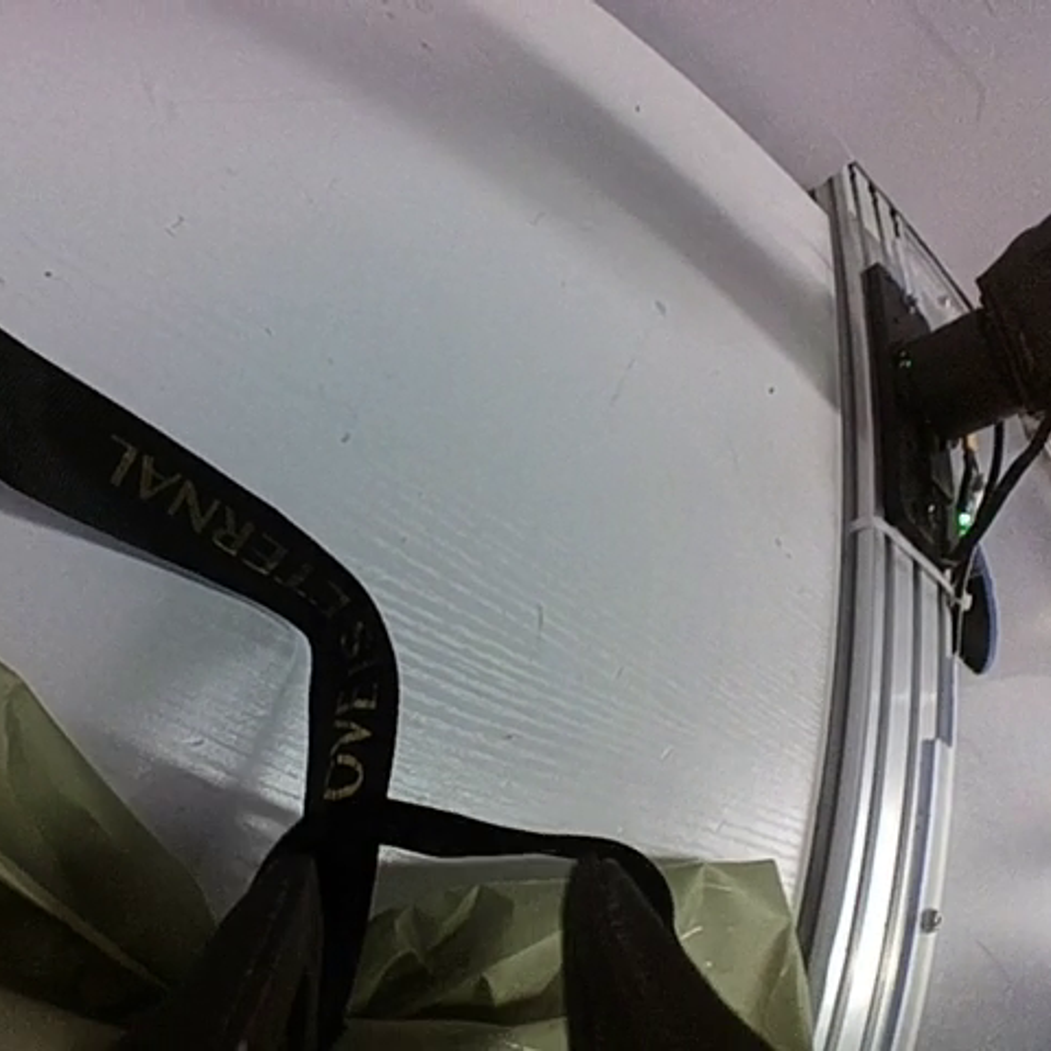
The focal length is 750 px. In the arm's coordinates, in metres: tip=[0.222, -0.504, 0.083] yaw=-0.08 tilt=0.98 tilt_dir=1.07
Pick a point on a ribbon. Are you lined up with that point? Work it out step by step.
Ribbon: pixel (99, 449)
Where the gripper would land if lowered vertically: (346, 871)
Error right in the picture ≈ -0.053 m
Error up in the picture ≈ 0.078 m
Picture right, in the arm's axes = (cos(yaw), sin(yaw)) = (cos(-0.08), sin(-0.08)) = (0.997, -0.080)
Picture up, in the arm's axes = (-sin(yaw), cos(yaw)) = (0.080, 0.997)
Move = error right × picture right + error up × picture up = -0.053 × (0.997, -0.080) + 0.078 × (0.080, 0.997) = (-0.047, 0.082) m
New position = tip + move = (0.222, -0.504) + (-0.047, 0.082) = (0.175, -0.422) m
Distance to move = √((-0.047)² + 0.082²) = 0.095 m
Lined up (within 0.02 m)? 0.095 ≥ 0.02, so no
